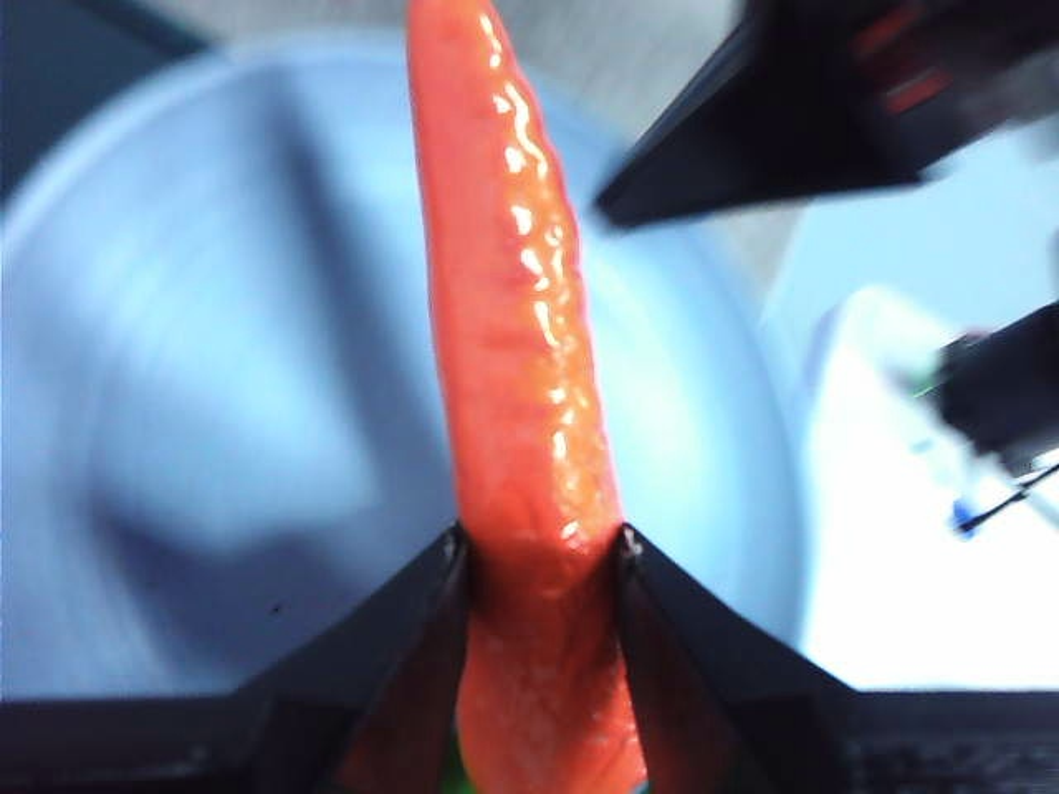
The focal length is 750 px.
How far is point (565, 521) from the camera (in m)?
0.127
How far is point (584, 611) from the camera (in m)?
0.129
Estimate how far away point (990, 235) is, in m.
0.460
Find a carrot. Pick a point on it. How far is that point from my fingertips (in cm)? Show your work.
Where the fingertips would meet: at (541, 549), depth: about 13.3 cm
Carrot: at (546, 707), depth: about 13.1 cm
Forward = object depth - fingertip depth = 13.1 - 13.3 = -0.2 cm
Right of the fingertips: about 0.1 cm
Down from the fingertips: about 2.7 cm
Distance = sqrt(forward^2 + right^2 + down^2) = sqrt((-0.2)^2 + 0.1^2 + 2.7^2) = 2.7 cm
